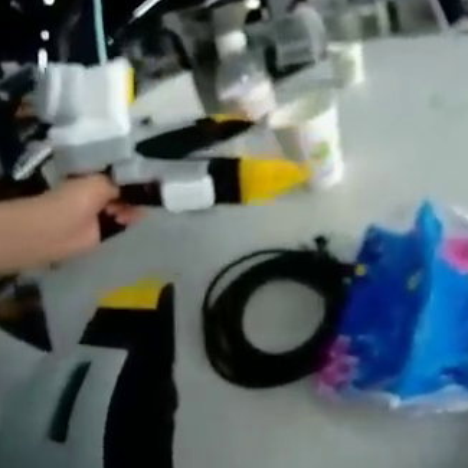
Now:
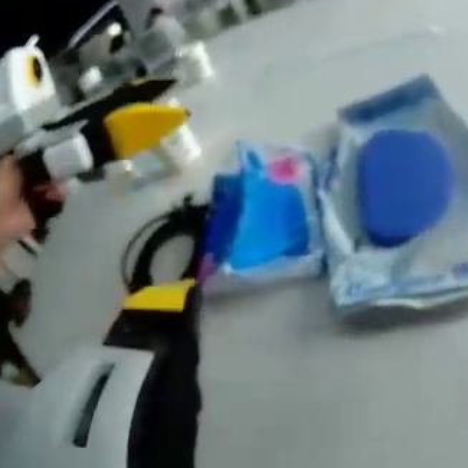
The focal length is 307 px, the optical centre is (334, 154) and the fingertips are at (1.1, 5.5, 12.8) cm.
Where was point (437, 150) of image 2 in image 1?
out of view
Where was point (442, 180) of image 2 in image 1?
out of view
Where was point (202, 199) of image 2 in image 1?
[346, 253]
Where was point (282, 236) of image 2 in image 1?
[457, 348]
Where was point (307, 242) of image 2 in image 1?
out of view
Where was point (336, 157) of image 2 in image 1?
out of view
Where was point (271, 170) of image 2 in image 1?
[450, 249]
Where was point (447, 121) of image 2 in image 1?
out of view
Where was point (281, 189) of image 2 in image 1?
[460, 279]
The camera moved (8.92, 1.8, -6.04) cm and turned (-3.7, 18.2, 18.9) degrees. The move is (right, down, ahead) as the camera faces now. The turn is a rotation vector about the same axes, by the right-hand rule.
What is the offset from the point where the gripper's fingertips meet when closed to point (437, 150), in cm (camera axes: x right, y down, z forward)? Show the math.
Match in image 1: out of view, so can't triangulate
Estimated depth: about 22.8 cm
Right of the camera: about 7.9 cm
Down from the camera: about -0.3 cm
From the fingertips = (right, down, depth) - fingertips = (7.9, -0.3, 22.8) - (1.1, 5.5, 12.8) = (6.8, -5.8, 10.0) cm
Would closing now pinch that exact spot? no
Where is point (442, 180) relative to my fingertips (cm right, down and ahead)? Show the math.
Match in image 1: out of view, so can't triangulate
Estimated depth: about 20.5 cm
Right of the camera: about 7.6 cm
Down from the camera: about 1.8 cm
From the fingertips = (right, down, depth) - fingertips = (7.6, 1.8, 20.5) - (1.1, 5.5, 12.8) = (6.5, -3.7, 7.7) cm
Would closing now pinch that exact spot? no
